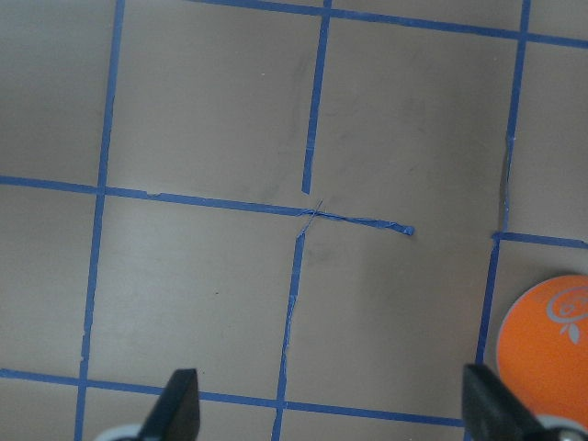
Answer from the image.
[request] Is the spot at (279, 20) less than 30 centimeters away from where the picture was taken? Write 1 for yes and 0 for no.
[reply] 0
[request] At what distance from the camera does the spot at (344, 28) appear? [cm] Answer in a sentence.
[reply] The distance from the camera to the spot at (344, 28) is 50.4 centimeters.
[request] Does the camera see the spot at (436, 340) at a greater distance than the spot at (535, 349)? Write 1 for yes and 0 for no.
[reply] 1
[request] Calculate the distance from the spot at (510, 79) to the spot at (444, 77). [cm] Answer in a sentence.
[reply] The spot at (510, 79) and the spot at (444, 77) are 8.0 centimeters apart.
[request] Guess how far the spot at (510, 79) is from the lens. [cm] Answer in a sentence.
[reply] Relative to the camera, the spot at (510, 79) sits at a depth of 50.9 centimeters.
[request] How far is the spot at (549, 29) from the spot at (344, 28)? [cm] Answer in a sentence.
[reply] The spot at (344, 28) lies at a distance from the spot at (549, 29) of about 24.5 centimeters.
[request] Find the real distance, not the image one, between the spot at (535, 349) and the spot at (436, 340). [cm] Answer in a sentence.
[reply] The spot at (535, 349) and the spot at (436, 340) are 11.2 centimeters apart.
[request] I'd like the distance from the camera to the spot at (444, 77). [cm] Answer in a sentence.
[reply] The distance from the camera to the spot at (444, 77) is 50.8 centimeters.
